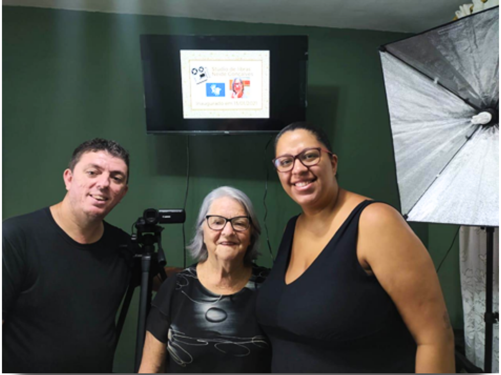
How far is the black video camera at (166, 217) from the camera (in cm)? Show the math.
Edges: (142, 216), (185, 216)
Actual size ≈ 16.5 cm
Size in pixels = 185 - 142 = 43 px
Focal length ≈ 360 px
Depth = focal length * actual size / size in pixels = 360 * 16.5 / 43 = 138.1 cm
